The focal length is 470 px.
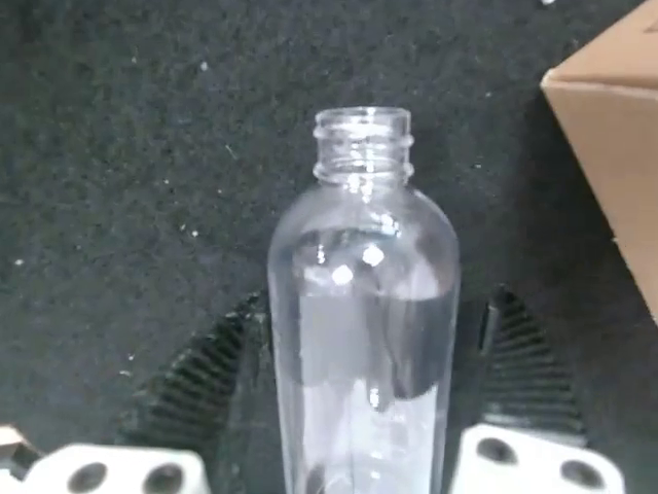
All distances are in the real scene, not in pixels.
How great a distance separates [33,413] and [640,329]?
171 millimetres

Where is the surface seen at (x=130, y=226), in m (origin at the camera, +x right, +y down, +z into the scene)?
(-0.046, -0.003, 0.112)

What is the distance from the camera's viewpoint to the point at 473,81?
0.344 feet

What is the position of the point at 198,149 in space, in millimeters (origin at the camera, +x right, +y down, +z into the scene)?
(-28, -21, 107)

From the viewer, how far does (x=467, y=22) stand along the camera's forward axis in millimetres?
100

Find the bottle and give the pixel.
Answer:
(362,298)

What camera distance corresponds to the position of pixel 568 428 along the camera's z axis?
0.265ft

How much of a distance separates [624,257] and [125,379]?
0.443ft

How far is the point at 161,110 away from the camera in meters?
0.103

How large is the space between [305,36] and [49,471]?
9.2 centimetres

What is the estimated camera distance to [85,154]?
10.6cm

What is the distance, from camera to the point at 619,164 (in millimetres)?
93

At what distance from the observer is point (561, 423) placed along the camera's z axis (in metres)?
0.081

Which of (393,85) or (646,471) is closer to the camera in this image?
(393,85)

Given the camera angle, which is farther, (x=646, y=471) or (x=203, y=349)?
(x=646, y=471)

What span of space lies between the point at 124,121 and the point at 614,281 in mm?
129

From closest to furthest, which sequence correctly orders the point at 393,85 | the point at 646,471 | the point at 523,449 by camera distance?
the point at 523,449 < the point at 393,85 < the point at 646,471

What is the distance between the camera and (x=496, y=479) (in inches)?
2.86
